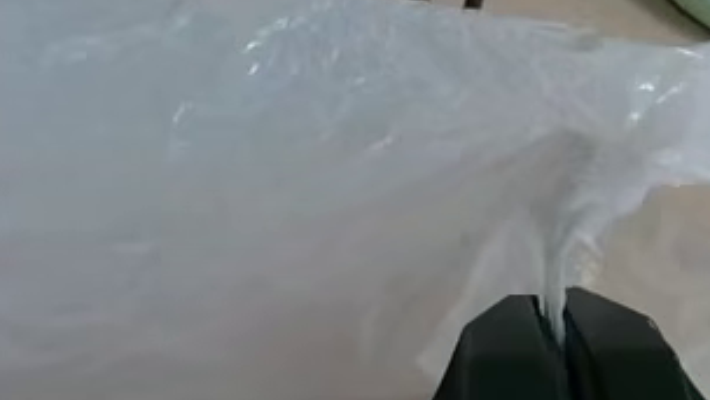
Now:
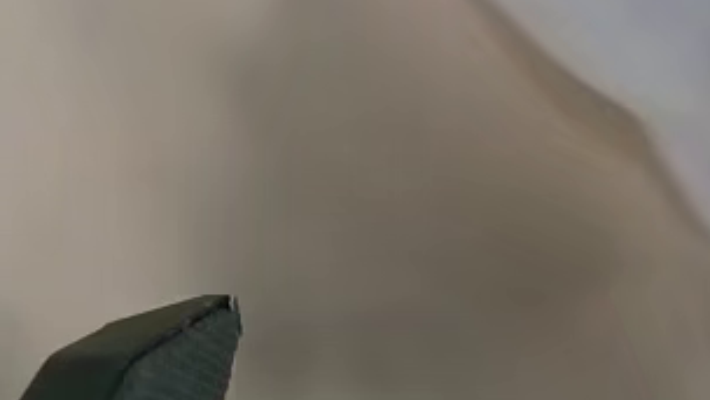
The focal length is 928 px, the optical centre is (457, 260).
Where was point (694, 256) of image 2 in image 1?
out of view
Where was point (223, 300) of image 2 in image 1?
on the gripper
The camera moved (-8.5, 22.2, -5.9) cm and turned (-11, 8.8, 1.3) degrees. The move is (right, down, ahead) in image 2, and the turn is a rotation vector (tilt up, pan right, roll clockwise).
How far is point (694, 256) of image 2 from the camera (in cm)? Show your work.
In image 1: out of view, so can't triangulate
Depth ≈ 17.9 cm
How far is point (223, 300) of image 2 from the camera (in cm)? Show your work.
In image 1: it moves with the camera, so can't triangulate
Depth ≈ 9.9 cm
